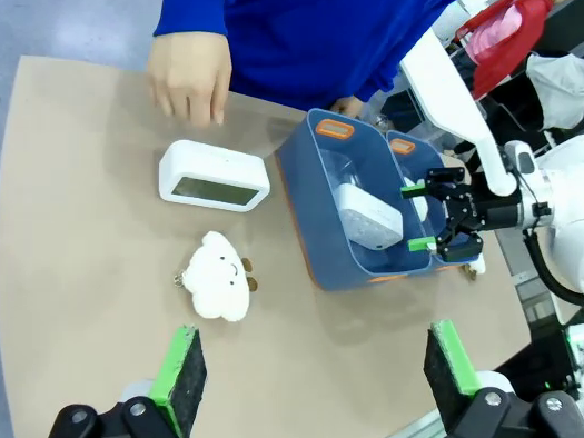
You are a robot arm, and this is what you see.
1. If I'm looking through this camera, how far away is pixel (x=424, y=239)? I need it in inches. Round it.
approximately 22 inches
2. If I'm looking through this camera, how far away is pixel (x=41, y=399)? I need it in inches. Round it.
approximately 12 inches
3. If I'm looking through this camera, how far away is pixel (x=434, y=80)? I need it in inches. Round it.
approximately 55 inches
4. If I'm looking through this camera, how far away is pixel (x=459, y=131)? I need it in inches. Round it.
approximately 51 inches
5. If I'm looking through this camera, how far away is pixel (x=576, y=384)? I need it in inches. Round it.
approximately 54 inches
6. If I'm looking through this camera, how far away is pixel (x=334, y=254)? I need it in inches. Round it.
approximately 21 inches
